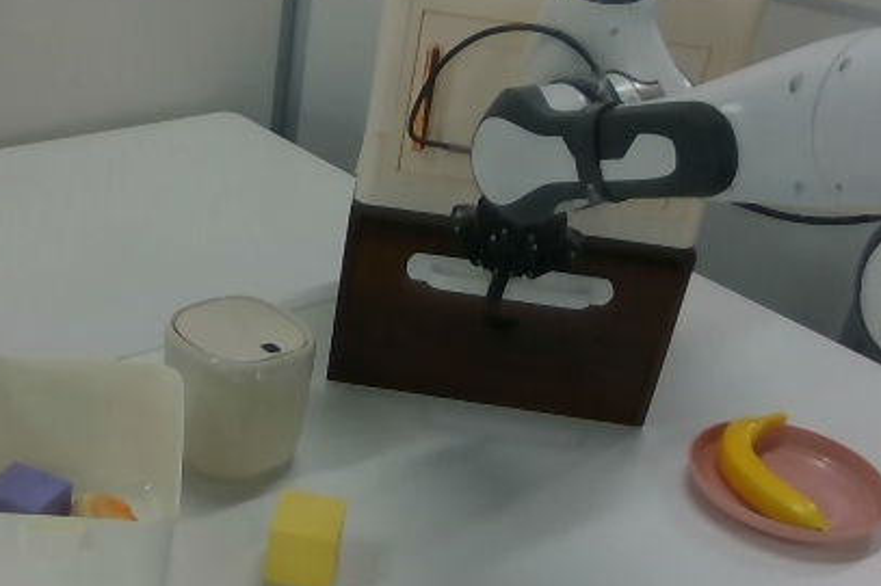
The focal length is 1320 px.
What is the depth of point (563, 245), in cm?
122.3
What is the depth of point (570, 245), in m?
1.22
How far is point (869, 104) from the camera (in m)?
0.73
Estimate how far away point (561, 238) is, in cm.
121.8
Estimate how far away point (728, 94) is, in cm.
81.1
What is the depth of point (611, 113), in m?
0.88
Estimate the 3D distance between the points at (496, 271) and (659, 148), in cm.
41.8
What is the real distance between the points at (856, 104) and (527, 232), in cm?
47.8
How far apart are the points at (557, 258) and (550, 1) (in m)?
0.28
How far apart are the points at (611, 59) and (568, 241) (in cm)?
24.3
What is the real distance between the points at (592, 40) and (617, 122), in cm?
16.2
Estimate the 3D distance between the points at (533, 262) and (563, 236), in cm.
4.5
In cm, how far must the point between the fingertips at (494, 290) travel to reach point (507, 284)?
2.3
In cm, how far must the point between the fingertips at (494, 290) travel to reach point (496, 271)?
4.1
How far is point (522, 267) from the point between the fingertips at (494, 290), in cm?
5.1
